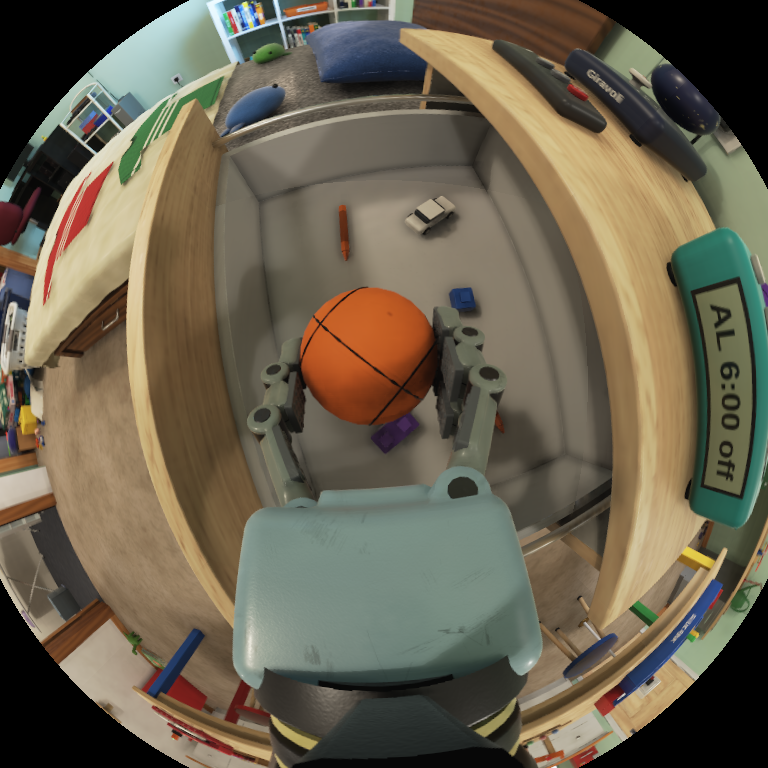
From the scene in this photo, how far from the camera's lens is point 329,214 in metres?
0.278

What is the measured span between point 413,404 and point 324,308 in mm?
61

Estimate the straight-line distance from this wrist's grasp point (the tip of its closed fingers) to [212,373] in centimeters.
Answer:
11.5

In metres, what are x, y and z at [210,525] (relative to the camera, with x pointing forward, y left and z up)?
(0.109, 0.099, -0.080)

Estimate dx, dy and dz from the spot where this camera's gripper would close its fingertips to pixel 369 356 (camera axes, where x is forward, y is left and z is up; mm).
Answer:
(-44, -3, -8)

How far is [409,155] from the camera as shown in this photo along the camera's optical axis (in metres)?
0.256

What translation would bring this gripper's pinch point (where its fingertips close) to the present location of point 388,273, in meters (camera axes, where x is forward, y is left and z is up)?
(0.135, -0.013, 0.108)

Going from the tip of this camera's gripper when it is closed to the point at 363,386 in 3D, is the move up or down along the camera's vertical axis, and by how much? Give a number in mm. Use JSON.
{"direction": "down", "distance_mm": 20}

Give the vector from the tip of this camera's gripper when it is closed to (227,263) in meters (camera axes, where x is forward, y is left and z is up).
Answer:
(0.035, 0.127, 0.086)

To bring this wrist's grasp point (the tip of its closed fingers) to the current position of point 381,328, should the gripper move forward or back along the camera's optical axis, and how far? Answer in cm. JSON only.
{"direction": "back", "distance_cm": 4.3}

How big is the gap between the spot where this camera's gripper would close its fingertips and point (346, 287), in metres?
0.165

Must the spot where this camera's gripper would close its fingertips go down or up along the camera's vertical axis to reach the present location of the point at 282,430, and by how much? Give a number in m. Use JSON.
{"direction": "down", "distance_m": 0.038}

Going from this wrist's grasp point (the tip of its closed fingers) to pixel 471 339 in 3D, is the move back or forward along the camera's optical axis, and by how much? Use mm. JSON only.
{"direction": "back", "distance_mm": 36}

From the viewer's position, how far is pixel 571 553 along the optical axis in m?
0.688

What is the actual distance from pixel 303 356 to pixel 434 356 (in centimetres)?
6.1

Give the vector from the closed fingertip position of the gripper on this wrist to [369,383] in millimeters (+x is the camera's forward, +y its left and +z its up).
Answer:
(-41, -3, -18)

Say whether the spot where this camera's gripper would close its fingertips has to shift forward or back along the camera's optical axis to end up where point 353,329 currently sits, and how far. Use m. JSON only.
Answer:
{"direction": "back", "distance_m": 0.044}

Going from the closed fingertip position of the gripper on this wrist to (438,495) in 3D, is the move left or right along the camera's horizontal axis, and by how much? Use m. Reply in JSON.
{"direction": "right", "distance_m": 0.021}

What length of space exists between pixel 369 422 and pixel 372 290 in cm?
6.2

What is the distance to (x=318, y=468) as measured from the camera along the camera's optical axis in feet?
0.905
